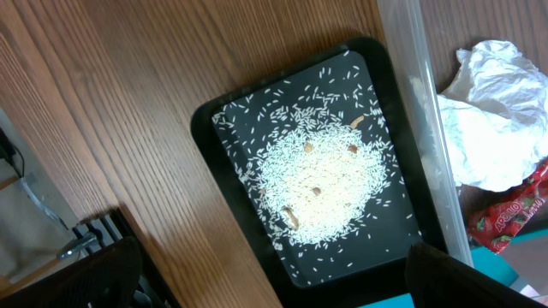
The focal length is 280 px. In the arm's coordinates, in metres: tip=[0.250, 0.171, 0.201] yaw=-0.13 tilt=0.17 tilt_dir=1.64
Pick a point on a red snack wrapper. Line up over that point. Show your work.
Red snack wrapper: at (495, 223)
Where the gripper would land: (282, 127)
Error right in the picture: about 0.219 m
Error up in the picture: about -0.087 m
Picture right, in the arm's axes = (cos(yaw), sin(yaw)) = (cos(-0.13), sin(-0.13)) = (0.992, -0.130)
Picture up, in the arm's axes = (-sin(yaw), cos(yaw)) = (0.130, 0.992)
Move = error right * picture right + error up * picture up = 0.219 * (0.992, -0.130) + (-0.087) * (0.130, 0.992) = (0.206, -0.115) m
Goal = tip + move = (0.250, 0.171) + (0.206, -0.115) = (0.456, 0.056) m
Length of the move = sqrt(0.206^2 + (-0.115)^2) = 0.236 m
Already lined up (within 0.02 m)? 0.236 >= 0.02, so no
